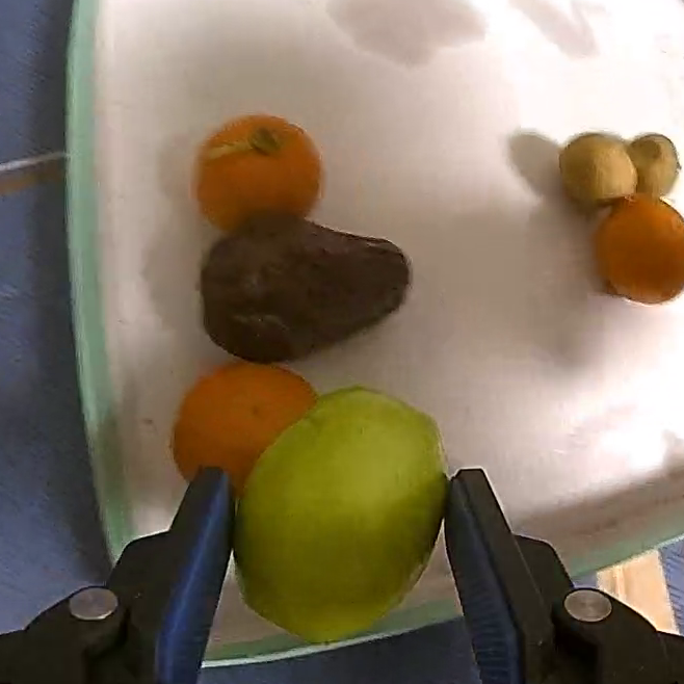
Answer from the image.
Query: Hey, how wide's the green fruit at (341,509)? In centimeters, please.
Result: 3.7 cm
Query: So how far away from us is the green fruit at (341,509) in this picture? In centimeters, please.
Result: 10.7 cm
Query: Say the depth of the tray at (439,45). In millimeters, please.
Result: 218 mm
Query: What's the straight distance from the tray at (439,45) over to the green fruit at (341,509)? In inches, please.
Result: 7.0 in
